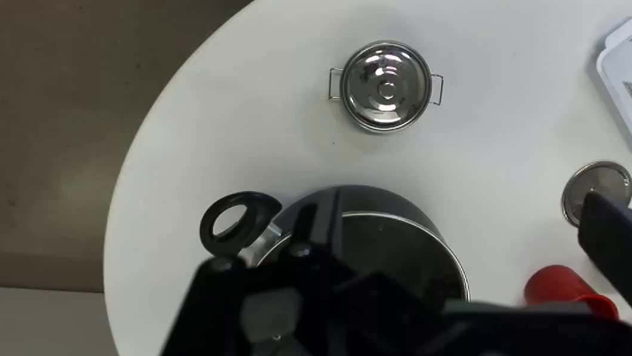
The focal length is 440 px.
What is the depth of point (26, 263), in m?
1.389
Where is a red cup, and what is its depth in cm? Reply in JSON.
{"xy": [556, 284], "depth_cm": 59.6}
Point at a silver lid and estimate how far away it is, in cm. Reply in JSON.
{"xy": [603, 176], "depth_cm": 59.3}
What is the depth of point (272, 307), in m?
0.110
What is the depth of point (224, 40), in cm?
48.7
